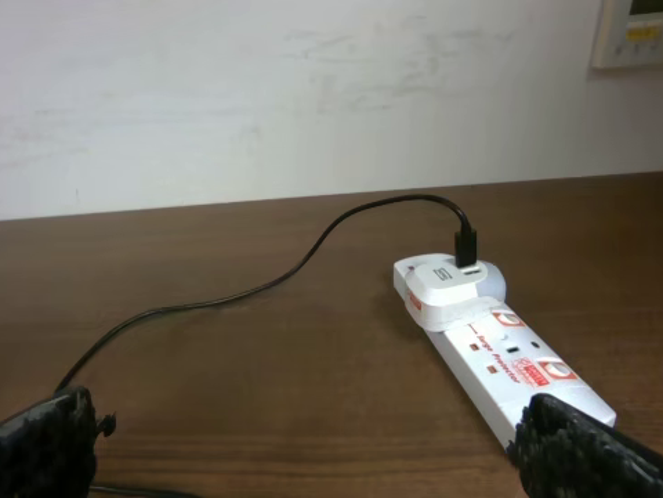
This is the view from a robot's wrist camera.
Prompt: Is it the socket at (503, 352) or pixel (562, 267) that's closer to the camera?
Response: socket at (503, 352)

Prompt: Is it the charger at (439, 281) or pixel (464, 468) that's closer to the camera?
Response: pixel (464, 468)

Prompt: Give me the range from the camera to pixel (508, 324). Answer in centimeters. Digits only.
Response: 33.0

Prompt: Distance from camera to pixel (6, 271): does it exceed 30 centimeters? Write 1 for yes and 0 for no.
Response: 1

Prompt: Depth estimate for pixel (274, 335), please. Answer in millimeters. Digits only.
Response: 375

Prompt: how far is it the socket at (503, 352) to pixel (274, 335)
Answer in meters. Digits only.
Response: 0.177

